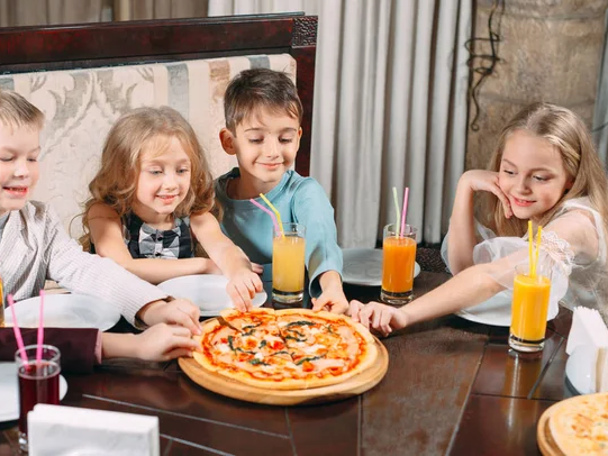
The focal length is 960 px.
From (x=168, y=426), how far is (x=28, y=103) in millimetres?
860

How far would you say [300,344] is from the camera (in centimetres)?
172

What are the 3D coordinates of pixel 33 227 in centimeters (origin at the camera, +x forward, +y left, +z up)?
(202, 57, 0)

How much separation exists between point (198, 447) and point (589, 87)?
2675mm

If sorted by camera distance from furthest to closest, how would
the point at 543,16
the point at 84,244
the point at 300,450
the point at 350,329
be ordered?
the point at 543,16, the point at 84,244, the point at 350,329, the point at 300,450

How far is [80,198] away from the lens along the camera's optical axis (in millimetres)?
2194

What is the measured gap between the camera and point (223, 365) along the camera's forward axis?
161 centimetres

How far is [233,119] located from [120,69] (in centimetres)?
29

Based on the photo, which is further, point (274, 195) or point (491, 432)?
point (274, 195)

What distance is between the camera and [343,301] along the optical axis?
6.37 ft

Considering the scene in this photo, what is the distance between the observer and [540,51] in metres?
3.56

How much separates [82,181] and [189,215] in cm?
26

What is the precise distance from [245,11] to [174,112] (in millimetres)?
1390

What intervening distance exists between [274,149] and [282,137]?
0.04 meters

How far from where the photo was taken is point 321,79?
3.75 m

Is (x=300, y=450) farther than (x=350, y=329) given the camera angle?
No

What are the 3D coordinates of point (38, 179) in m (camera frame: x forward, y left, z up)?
(2.12, 0.59, 0.11)

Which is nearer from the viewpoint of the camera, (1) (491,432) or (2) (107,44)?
(1) (491,432)

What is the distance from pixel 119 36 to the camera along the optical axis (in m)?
2.29

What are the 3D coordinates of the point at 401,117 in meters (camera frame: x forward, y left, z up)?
(3.89, -0.40, 0.45)

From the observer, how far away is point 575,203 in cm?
215

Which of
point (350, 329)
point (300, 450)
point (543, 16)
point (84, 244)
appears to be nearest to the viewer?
point (300, 450)

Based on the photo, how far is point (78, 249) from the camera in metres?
2.06
